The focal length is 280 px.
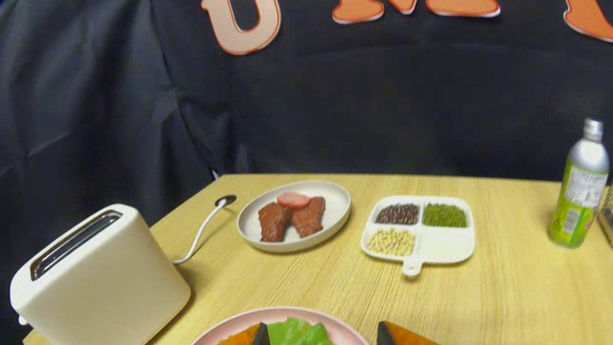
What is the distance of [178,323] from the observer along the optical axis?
0.977 feet

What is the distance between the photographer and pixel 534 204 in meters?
0.363

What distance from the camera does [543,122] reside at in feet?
1.435

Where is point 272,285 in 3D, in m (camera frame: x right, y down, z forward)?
(-0.047, 0.171, 0.349)

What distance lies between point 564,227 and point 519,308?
0.147 metres

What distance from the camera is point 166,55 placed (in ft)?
3.207

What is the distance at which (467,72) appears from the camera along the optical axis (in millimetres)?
495

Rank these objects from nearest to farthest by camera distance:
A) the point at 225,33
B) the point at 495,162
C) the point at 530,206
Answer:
the point at 530,206
the point at 495,162
the point at 225,33

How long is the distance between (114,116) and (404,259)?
1068mm

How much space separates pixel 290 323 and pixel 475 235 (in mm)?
286

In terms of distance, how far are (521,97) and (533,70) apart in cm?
7.9

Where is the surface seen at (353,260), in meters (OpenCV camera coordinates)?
(0.063, 0.137, 0.363)

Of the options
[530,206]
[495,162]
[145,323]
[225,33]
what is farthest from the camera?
[225,33]

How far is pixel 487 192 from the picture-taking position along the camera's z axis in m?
0.441

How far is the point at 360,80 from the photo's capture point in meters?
0.647

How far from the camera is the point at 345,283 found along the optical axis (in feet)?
1.066

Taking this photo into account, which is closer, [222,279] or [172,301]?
[172,301]

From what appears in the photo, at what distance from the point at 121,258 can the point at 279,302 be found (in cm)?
20.2

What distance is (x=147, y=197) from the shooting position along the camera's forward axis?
0.965m

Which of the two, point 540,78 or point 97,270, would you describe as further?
point 540,78

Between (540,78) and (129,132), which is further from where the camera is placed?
(129,132)

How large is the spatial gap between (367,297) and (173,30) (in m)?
1.205

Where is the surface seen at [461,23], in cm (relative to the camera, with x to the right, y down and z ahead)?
(30.4, -37.0, 44.1)
